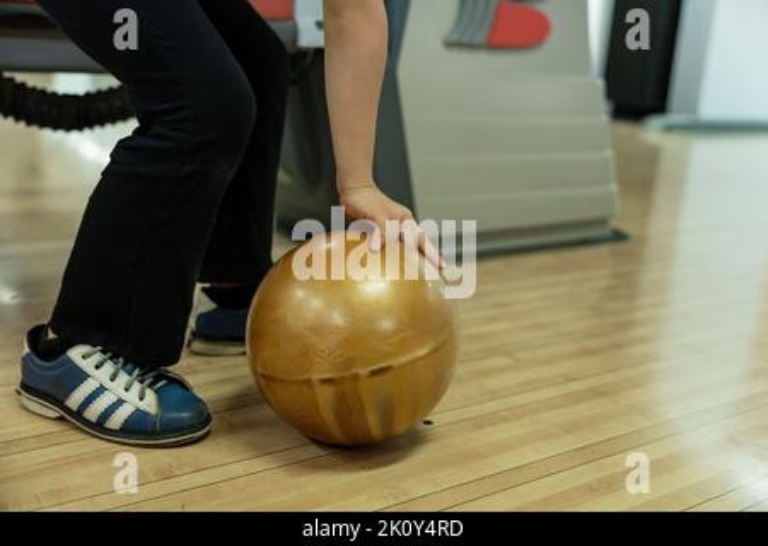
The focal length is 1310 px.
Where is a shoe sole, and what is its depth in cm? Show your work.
Location: (99, 430)
Edges: (21, 403), (203, 437)
Size in the image = sqrt((203 - 21)^2 + (437 - 403)^2) = 185 px
Physical size: about 20.9 cm
Depth = focal length * physical size / size in the image = 1310 * 20.9 / 185 = 148.0 cm
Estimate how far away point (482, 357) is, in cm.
175.4
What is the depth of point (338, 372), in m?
1.339
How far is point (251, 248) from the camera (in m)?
1.659
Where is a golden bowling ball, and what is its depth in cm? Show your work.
Location: (350, 342)
Edges: (263, 282), (439, 400)
Size in the image = sqrt((439 - 263)^2 + (400 - 282)^2) = 212 px
Physical size: about 21.9 cm
Depth = focal length * physical size / size in the image = 1310 * 21.9 / 212 = 135.3 cm
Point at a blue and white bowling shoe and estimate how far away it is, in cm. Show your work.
Location: (113, 398)
Edges: (23, 372), (210, 424)
Size in the image = sqrt((210 - 23)^2 + (424 - 372)^2) = 194 px
Physical size: about 21.1 cm
Depth = focal length * physical size / size in the image = 1310 * 21.1 / 194 = 142.5 cm
